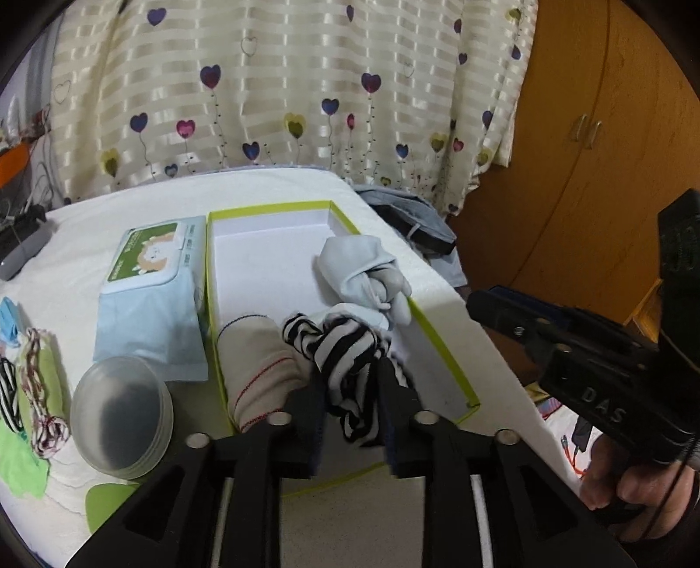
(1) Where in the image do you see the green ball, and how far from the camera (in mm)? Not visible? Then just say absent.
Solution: absent
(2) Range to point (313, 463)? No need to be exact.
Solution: About 66 millimetres
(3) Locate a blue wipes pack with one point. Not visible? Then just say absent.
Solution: (153, 284)
